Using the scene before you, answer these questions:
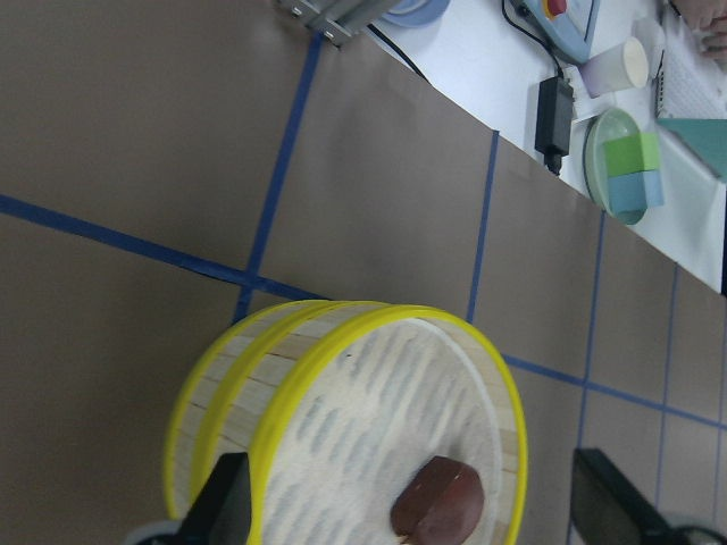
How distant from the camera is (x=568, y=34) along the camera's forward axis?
0.724 metres

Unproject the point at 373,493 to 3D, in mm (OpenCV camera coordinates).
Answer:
(3, 144, 341)

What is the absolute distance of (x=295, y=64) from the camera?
417 millimetres

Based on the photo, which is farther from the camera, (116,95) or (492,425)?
(492,425)

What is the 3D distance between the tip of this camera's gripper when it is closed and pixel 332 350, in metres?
0.129

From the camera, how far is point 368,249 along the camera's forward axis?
45.9 centimetres

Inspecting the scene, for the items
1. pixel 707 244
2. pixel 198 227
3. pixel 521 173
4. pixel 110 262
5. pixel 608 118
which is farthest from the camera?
pixel 707 244

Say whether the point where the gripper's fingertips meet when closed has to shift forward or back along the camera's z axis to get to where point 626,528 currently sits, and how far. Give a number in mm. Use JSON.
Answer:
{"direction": "back", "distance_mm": 46}

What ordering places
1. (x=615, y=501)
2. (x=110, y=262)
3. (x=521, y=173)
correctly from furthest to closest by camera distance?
(x=521, y=173) > (x=110, y=262) > (x=615, y=501)

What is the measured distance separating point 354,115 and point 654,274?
591 millimetres

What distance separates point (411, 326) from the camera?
1.189 ft

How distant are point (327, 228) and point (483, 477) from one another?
227 mm

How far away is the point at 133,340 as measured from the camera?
33.5 cm

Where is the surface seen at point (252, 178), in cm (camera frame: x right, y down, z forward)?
(-8.6, -6.9, 39.1)

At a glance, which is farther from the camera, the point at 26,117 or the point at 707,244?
the point at 707,244

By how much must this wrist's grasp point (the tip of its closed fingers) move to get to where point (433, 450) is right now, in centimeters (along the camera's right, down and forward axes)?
(3.4, 6.9, 21.4)

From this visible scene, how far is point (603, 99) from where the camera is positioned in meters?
0.834

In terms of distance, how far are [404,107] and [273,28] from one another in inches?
5.56

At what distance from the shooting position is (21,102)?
0.989ft

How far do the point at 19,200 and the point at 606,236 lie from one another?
67.1cm

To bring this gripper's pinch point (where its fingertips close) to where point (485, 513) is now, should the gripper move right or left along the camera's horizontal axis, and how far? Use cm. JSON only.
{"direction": "right", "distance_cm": 7.3}

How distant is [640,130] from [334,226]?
0.714 m

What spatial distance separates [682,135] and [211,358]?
0.997 m

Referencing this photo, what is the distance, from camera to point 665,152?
0.972 m

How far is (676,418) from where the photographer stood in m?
0.832

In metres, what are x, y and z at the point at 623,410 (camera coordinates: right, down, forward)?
(0.352, 0.193, 0.727)
